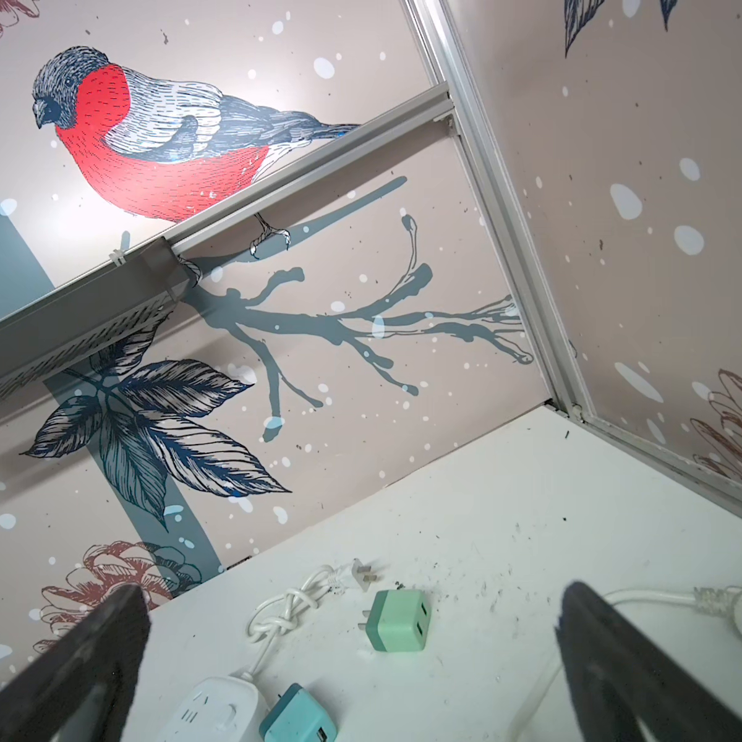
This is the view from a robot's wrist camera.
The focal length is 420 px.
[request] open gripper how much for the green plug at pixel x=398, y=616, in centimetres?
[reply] Best guess: 5.3 cm.
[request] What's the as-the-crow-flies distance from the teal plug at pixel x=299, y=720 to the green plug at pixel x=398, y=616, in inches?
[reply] Close to 4.0 in.
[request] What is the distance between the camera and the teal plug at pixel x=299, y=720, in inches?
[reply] 12.1 in from the camera.
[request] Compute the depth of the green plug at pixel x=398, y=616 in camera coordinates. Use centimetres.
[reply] It's about 35.0 cm away.
